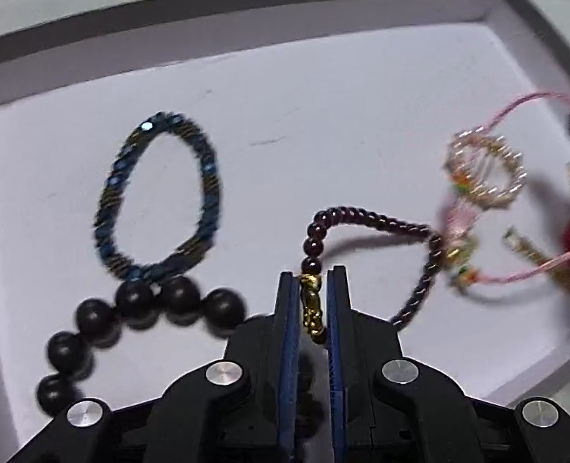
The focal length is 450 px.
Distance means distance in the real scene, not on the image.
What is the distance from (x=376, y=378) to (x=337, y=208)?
0.102 m

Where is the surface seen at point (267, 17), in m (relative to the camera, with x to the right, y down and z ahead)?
(-0.009, -0.097, 0.189)

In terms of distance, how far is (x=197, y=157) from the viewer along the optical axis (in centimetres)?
17.3

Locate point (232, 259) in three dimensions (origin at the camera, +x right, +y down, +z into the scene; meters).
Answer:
(-0.018, 0.010, 0.159)

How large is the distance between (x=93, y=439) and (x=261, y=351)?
38mm

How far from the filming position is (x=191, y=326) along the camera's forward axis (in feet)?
0.481

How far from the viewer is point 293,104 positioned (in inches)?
7.49

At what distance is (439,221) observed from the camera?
0.578 ft

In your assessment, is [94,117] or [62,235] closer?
[62,235]

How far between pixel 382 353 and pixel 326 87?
0.467ft

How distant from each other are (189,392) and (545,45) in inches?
9.70

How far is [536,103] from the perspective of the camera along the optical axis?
0.215 metres

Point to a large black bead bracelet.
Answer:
(142,306)

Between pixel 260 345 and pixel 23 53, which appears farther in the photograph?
pixel 23 53

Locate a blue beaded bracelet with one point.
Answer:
[156,195]

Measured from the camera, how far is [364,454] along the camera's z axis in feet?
0.220

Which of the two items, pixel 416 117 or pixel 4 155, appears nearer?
pixel 4 155

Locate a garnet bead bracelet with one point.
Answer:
[377,221]

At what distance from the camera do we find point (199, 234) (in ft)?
0.517

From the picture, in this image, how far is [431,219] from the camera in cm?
17.6
